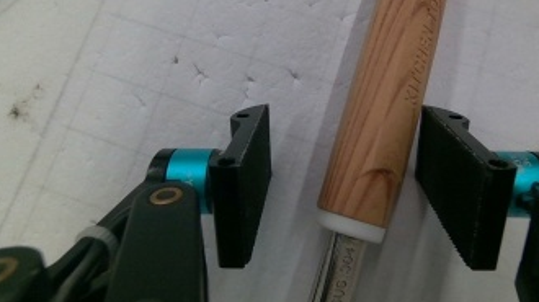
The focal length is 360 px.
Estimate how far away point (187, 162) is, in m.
0.07
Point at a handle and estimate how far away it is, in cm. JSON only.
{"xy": [365, 177], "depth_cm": 8.6}
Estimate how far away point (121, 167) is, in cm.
10.8
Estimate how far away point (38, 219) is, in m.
0.11
